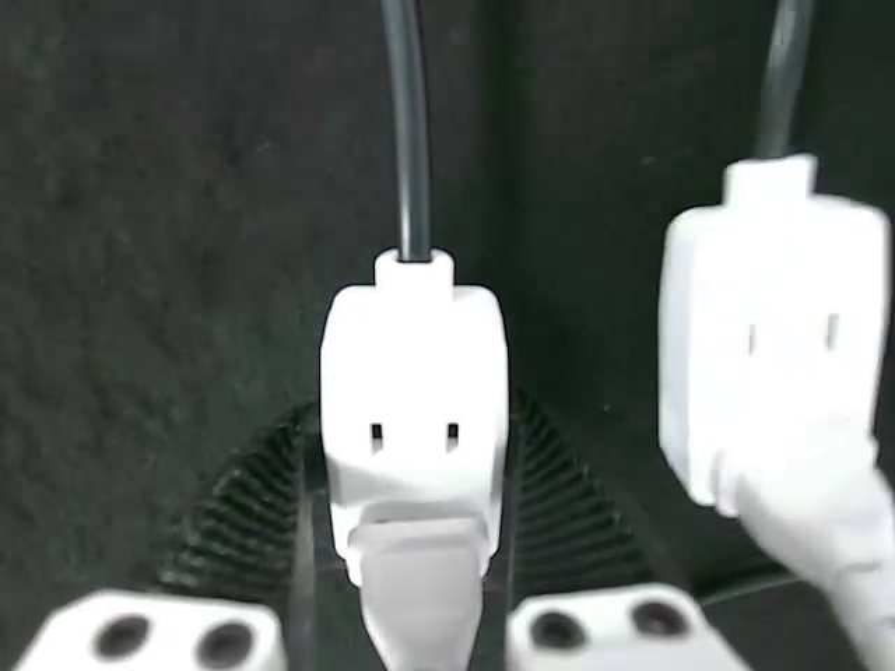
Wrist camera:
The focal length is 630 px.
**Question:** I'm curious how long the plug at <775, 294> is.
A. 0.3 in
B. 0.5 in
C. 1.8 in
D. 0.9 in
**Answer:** C

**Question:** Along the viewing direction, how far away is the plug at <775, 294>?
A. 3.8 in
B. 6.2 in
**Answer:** A

